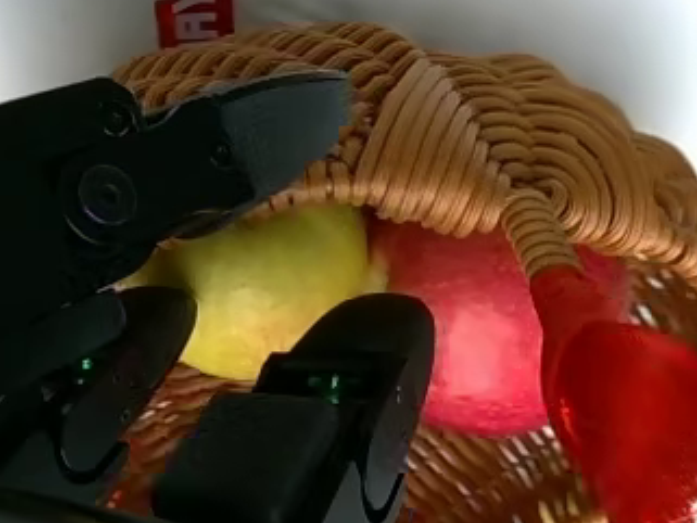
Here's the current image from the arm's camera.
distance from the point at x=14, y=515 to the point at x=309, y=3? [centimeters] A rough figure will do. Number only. 18
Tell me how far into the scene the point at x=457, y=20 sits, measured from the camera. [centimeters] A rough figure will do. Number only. 24
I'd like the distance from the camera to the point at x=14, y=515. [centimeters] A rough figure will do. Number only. 6
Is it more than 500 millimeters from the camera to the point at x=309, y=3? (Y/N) N
